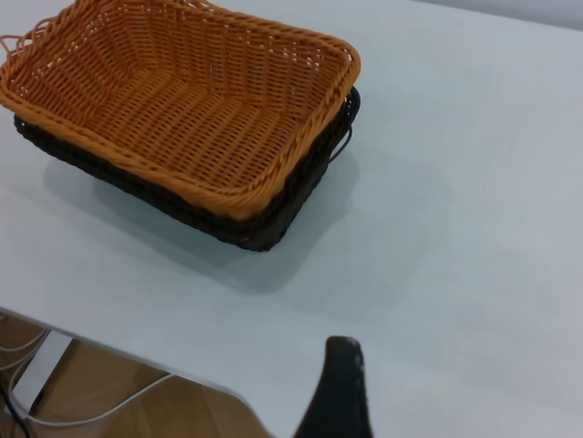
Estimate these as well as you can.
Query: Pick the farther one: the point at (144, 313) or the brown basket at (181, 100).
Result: The brown basket at (181, 100)
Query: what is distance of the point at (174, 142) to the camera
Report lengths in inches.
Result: 22.8 in
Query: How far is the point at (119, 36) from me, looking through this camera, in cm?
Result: 61.0 cm
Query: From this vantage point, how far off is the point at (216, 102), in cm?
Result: 60.6 cm
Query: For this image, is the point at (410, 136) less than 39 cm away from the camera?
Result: No
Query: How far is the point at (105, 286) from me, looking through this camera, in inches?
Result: 20.3 in
